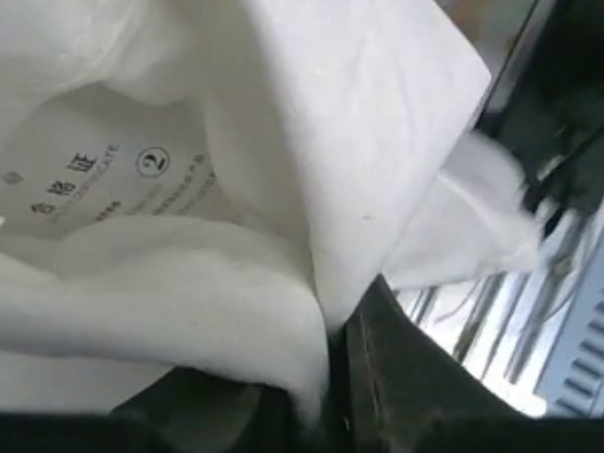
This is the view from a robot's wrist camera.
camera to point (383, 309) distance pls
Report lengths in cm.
That's 11.0 centimetres.

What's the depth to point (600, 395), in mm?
It's about 422 millimetres away.

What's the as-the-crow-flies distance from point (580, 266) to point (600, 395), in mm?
Roughly 70 millimetres.

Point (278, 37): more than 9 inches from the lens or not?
no

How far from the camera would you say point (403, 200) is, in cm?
Around 10.9 centimetres.

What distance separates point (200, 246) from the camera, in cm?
Its depth is about 10.4 centimetres.

